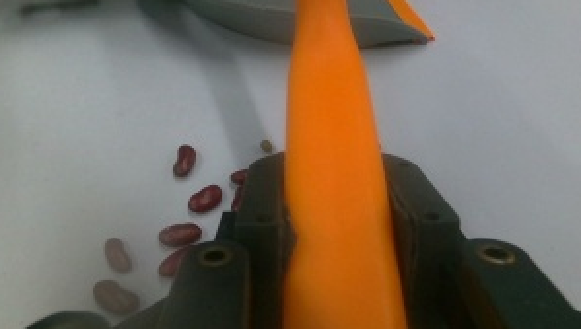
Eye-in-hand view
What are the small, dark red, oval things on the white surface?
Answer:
They look like kidney beans.
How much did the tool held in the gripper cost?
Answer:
I can't tell its price from a photo.
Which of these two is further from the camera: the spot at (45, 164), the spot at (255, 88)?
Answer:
the spot at (255, 88)
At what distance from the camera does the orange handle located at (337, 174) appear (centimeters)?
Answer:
around 8.2 cm
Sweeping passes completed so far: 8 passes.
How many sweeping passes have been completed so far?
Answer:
8 passes have been completed so far.
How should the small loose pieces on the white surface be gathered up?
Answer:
Move them slowly and gently so they don't roll or scatter.
